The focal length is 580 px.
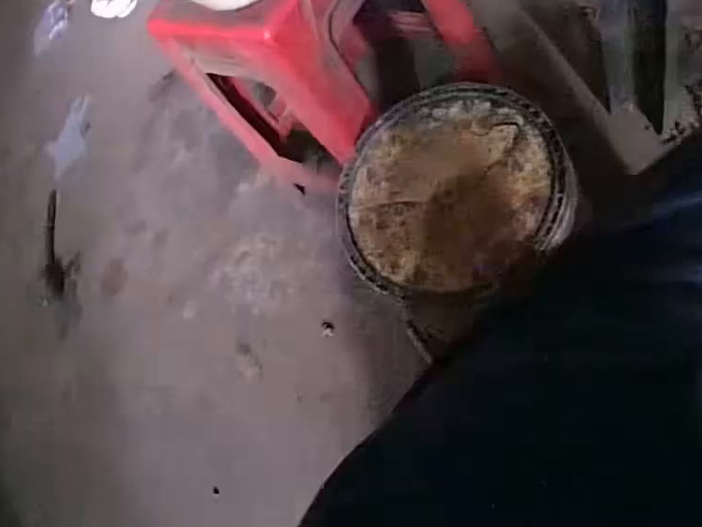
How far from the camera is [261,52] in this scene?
61.9 cm

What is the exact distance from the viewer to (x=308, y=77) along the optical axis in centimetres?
65.8

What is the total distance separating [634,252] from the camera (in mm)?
189

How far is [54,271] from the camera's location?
143.9 centimetres

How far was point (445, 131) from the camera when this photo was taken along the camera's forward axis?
2.005ft

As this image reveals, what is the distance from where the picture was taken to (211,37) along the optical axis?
2.121 ft

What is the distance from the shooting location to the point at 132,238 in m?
1.330

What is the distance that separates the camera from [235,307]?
1.125 meters
